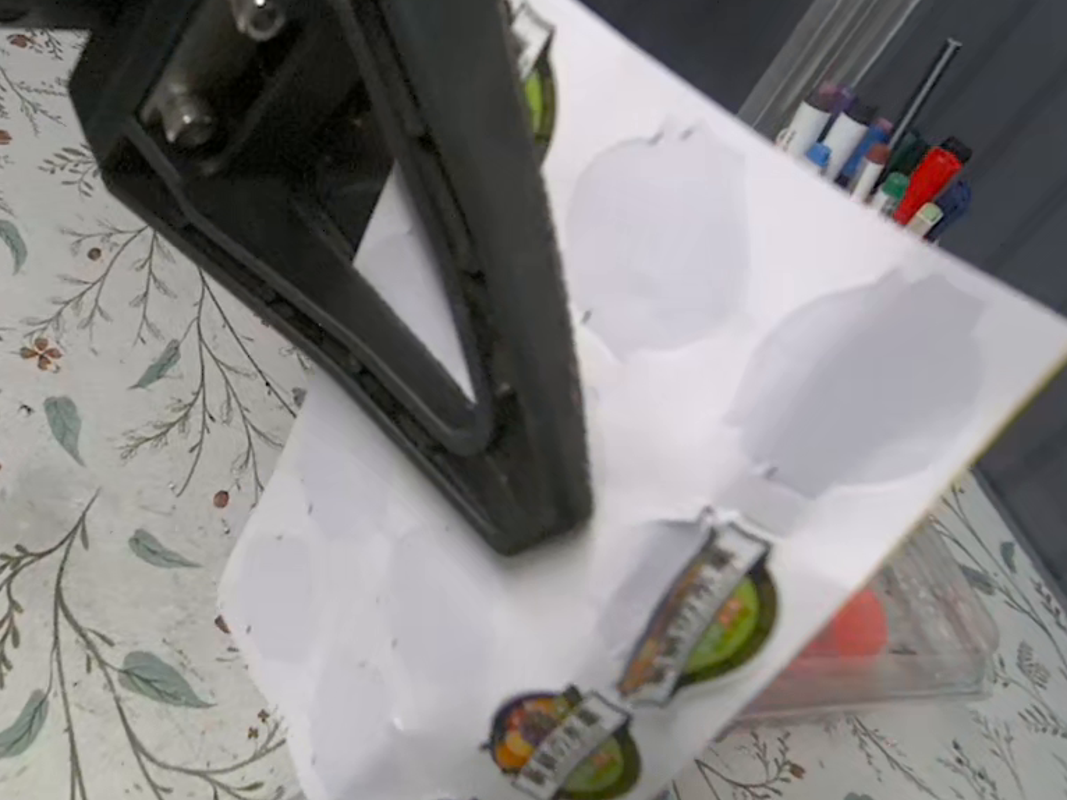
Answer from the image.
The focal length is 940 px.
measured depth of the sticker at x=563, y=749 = 10.8 cm
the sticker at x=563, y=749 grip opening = 1.2 cm
